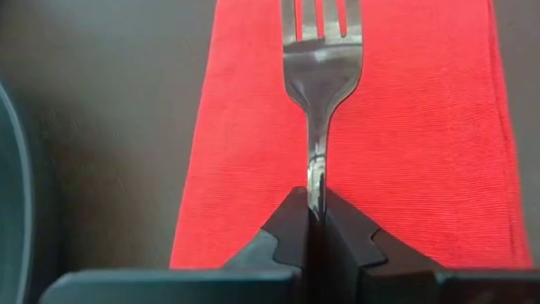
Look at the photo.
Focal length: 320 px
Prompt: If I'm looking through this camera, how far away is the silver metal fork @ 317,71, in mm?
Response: 99 mm

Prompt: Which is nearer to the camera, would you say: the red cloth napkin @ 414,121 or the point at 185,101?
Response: The red cloth napkin @ 414,121

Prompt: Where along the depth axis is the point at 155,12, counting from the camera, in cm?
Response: 16.3 cm

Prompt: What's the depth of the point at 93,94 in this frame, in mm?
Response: 158 mm

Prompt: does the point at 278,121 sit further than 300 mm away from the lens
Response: No

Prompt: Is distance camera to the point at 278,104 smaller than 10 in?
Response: Yes

